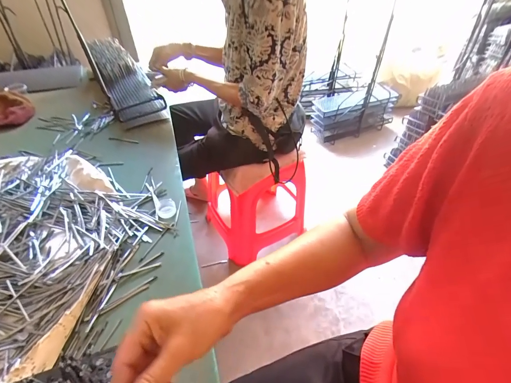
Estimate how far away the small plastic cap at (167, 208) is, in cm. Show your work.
Opposite edges: (166, 198), (166, 219)
Real size ≈ 4.5 cm
Apparent size = 219 − 198 = 21 px
Focal length ≈ 280 px
Depth = focal length × real size / apparent size = 280 × 4.5 / 21 = 60.0 cm
